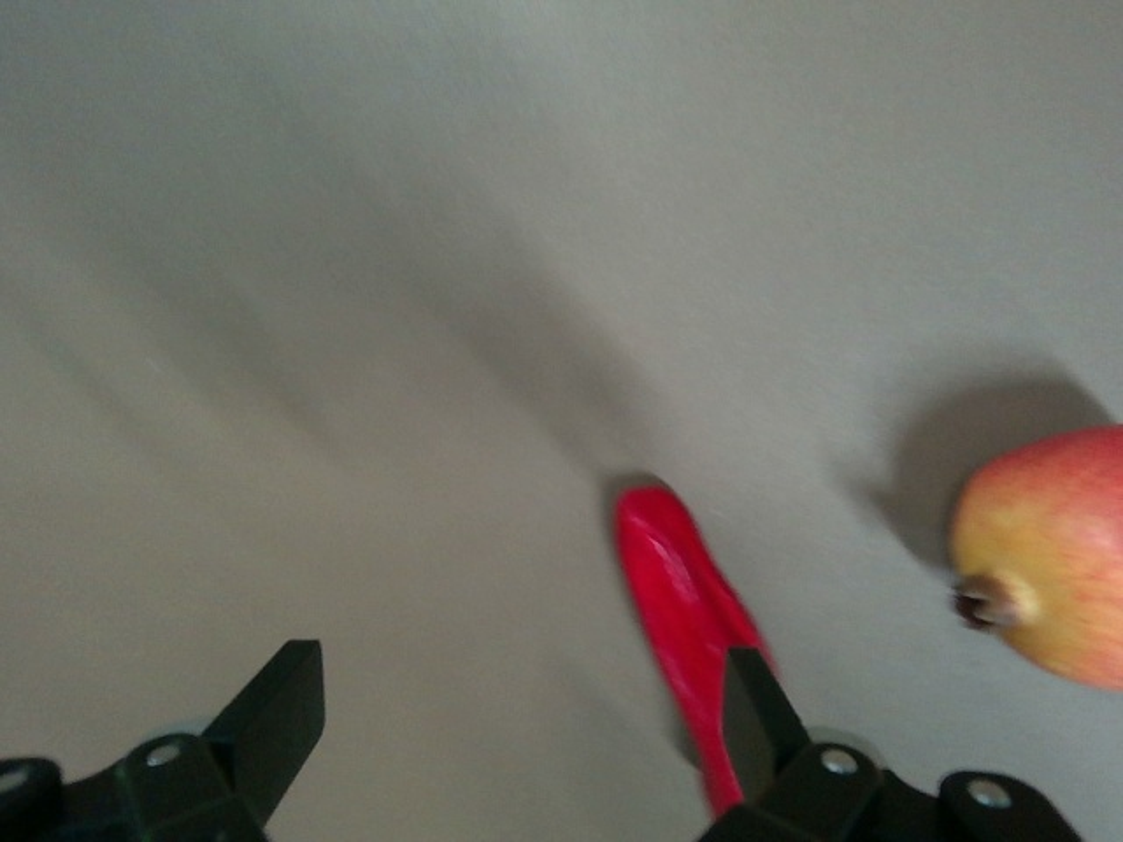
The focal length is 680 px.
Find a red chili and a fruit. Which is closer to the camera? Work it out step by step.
Red chili: pixel (692, 613), depth ≈ 24.8 cm
Fruit: pixel (1039, 513), depth ≈ 19.3 cm
Comparison: 19.3 < 24.8
Answer: fruit
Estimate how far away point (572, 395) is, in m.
0.252
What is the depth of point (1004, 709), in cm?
26.0
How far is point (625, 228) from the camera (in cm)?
23.6
